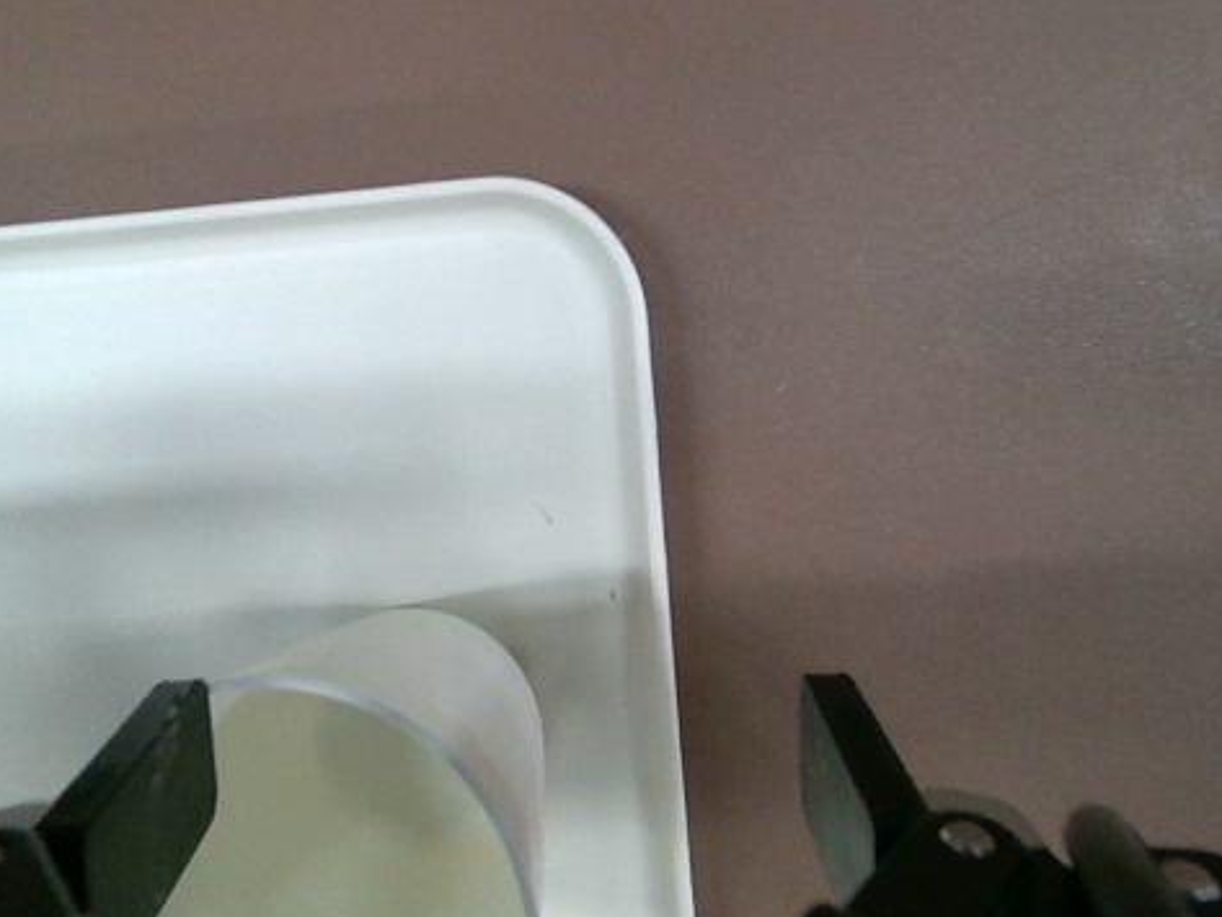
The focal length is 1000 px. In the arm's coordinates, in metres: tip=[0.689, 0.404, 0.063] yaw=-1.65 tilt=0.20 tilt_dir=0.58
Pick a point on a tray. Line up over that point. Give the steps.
Tray: at (143, 448)
Spot straight below the gripper: (554, 609)
Error right in the image ≈ -0.097 m
Error up in the image ≈ 0.036 m
Image right, in the arm's axes = (cos(yaw), sin(yaw)) = (cos(-1.65), sin(-1.65)) = (-0.079, -0.997)
Image up, in the arm's axes = (-sin(yaw), cos(yaw)) = (0.997, -0.079)
Move = error right * image right + error up * image up = -0.097 * (-0.079, -0.997) + 0.036 * (0.997, -0.079) = (0.044, 0.094) m
Target = tip + move = (0.689, 0.404) + (0.044, 0.094) = (0.733, 0.498) m
Length of the move = sqrt(0.044^2 + 0.094^2) = 0.104 m
Already lined up (within 0.02 m)? 0.104 >= 0.02, so no
